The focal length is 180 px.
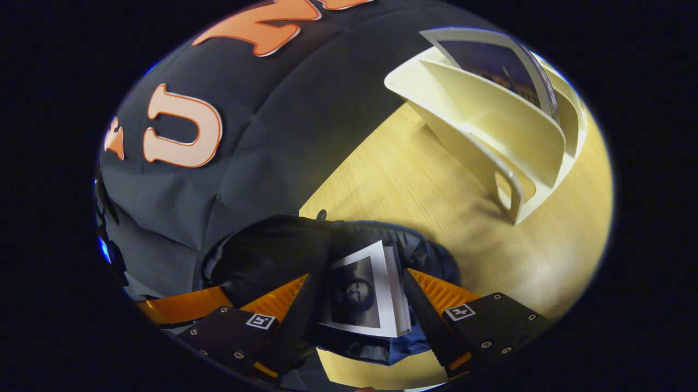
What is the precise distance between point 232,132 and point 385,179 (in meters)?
0.40

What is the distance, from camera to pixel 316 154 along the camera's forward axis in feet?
1.62

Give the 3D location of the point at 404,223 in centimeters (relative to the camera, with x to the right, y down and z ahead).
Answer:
(10.0, 4.8, 30.6)

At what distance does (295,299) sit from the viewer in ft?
0.32

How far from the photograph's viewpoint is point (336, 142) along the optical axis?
0.48 m

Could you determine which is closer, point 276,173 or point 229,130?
point 229,130

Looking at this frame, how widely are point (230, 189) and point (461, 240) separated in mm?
602

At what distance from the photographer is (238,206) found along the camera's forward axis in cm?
52.0

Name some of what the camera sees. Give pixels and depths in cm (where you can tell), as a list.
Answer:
- bench (414, 185): 32.0 cm
- schoolbag (272, 255)
- bookshelf (491, 130)
- book (485, 59)

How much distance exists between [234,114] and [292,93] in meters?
0.15

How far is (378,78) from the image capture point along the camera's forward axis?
12.97 inches

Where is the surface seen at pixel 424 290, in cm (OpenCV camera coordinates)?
(5.2, 7.1, 9.8)

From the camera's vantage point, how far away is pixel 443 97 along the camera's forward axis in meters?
0.20

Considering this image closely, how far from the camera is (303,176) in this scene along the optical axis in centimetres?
54.2

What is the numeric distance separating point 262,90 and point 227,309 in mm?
421

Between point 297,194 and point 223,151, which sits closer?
point 223,151

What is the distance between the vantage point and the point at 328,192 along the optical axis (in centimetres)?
54.6

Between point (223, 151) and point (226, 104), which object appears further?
point (223, 151)
